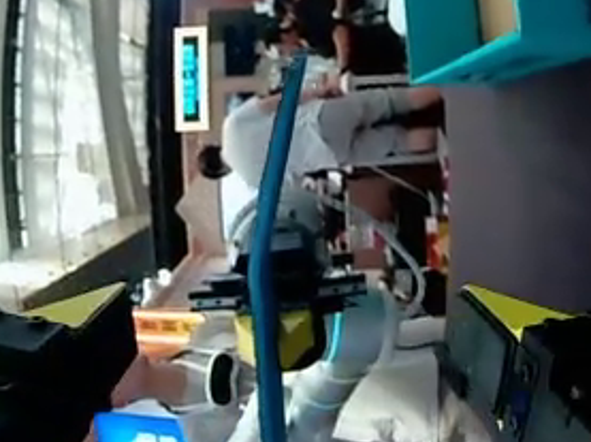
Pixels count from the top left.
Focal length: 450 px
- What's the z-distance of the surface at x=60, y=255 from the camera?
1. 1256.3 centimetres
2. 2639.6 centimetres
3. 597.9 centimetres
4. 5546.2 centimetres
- 3
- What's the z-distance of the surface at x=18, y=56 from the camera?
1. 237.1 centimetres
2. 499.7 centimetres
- 2
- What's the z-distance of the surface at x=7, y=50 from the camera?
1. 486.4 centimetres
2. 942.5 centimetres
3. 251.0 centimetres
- 1
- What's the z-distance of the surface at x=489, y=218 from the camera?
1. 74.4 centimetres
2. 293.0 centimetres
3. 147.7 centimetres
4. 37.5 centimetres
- 1
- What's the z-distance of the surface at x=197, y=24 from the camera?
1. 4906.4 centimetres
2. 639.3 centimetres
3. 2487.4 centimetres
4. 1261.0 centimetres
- 2
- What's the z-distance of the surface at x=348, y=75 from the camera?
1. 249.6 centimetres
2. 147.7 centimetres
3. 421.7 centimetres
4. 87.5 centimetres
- 1
